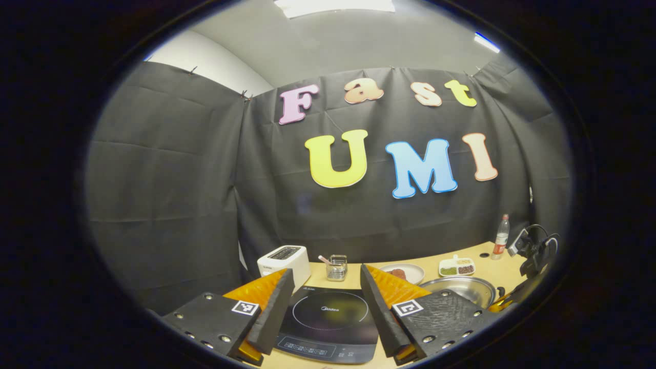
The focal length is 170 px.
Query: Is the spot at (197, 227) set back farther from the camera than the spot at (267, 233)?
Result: No
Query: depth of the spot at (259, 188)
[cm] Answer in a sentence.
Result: The distance from the camera to the spot at (259, 188) is 97.2 cm.
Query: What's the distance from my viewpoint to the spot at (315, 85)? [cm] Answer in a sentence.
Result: From the look of it, the spot at (315, 85) is 98.5 cm from the camera.
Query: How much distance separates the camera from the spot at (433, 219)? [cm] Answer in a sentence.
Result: The range from the camera to the spot at (433, 219) is 72.2 cm.
